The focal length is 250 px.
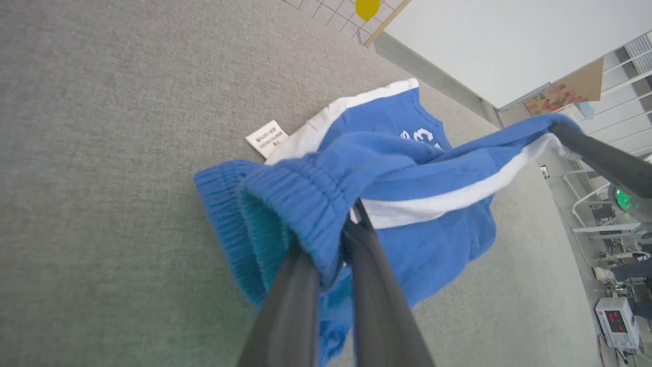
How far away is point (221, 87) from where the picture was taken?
6.37 inches

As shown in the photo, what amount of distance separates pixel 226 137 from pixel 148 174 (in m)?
0.046

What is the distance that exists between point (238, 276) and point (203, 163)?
2.48 inches

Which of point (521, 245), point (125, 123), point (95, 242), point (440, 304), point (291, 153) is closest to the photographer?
point (95, 242)

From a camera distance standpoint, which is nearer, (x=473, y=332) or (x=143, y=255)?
(x=143, y=255)

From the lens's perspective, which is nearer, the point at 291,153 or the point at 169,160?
the point at 169,160

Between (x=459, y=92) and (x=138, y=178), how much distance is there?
1.582m

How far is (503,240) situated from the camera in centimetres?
31.2

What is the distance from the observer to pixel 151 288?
4.18 inches

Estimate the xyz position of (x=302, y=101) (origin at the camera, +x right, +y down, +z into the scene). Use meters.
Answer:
(-0.016, -0.058, 0.199)

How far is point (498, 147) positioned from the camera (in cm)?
21.4

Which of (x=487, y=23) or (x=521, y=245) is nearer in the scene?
(x=521, y=245)

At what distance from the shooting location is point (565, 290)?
0.399m

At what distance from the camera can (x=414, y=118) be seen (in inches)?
11.05

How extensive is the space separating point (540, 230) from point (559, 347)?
177 mm

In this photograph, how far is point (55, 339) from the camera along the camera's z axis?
8.5cm

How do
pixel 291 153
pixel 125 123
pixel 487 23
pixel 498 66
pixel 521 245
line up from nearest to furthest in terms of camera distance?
1. pixel 125 123
2. pixel 291 153
3. pixel 521 245
4. pixel 487 23
5. pixel 498 66

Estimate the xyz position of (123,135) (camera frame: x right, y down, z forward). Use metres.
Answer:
(-0.098, -0.019, 0.121)

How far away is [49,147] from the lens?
0.103m

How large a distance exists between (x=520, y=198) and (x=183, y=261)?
491 millimetres

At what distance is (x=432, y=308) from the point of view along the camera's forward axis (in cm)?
19.7

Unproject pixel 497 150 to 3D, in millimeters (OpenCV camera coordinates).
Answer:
(150, -20, 211)

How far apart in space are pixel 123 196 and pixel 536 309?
453 mm
